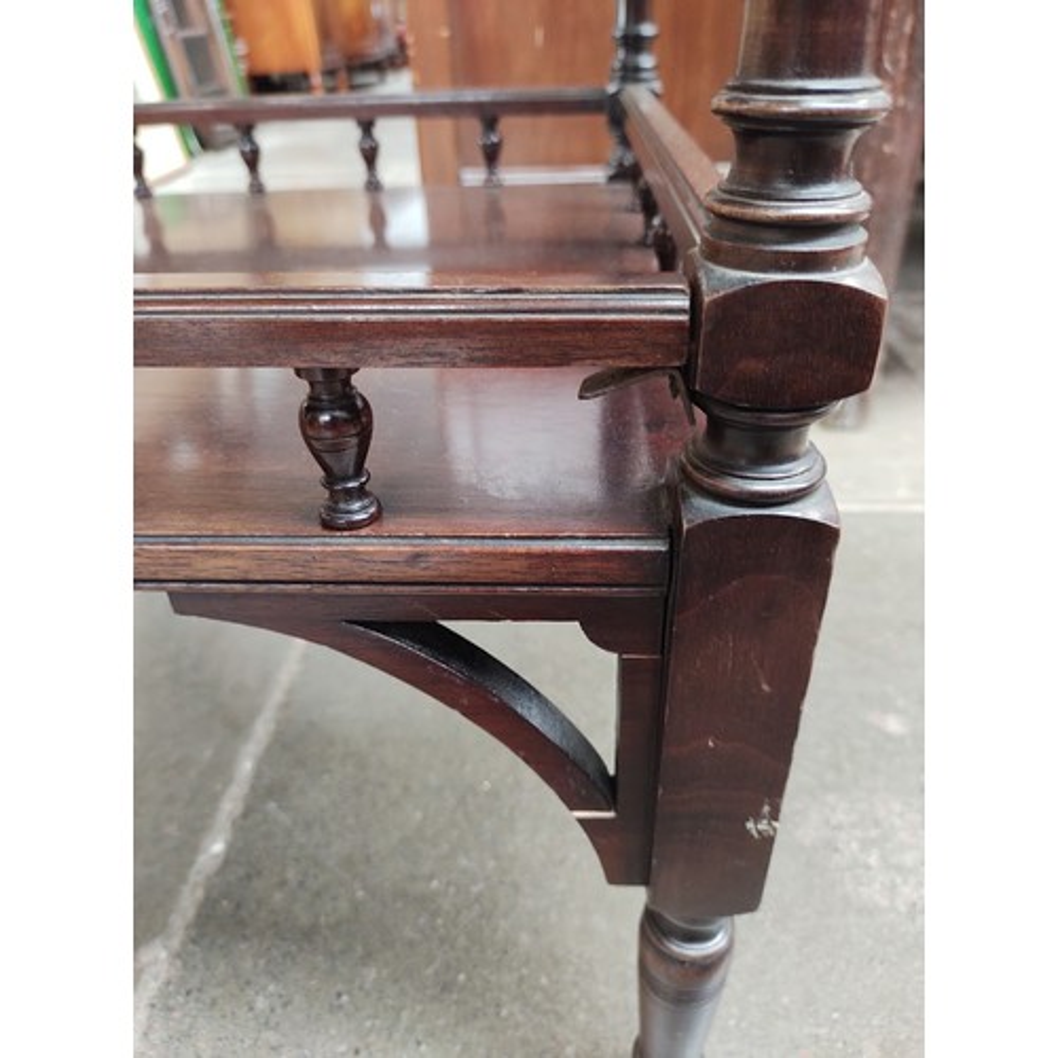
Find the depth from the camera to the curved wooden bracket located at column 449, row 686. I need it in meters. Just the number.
0.533
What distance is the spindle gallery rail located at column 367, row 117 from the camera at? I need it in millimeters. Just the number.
878
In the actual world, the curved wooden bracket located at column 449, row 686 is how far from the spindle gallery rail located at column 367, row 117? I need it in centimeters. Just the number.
48.5
